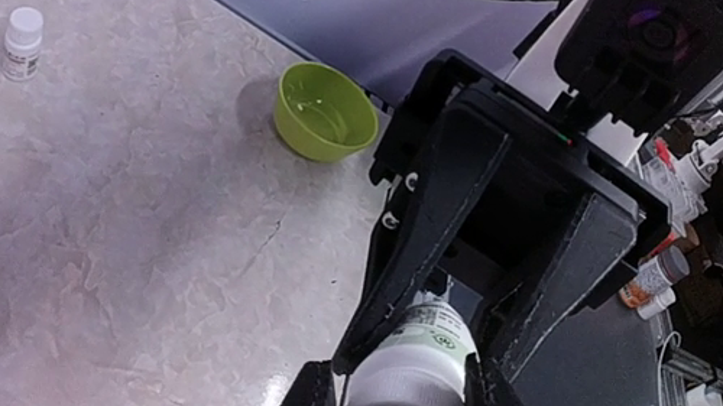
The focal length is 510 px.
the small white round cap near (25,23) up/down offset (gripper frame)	19 millimetres up.
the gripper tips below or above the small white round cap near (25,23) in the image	Below.
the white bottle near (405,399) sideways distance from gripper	1 millimetre right.
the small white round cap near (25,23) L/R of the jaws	Left.
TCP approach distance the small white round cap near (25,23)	268 millimetres.
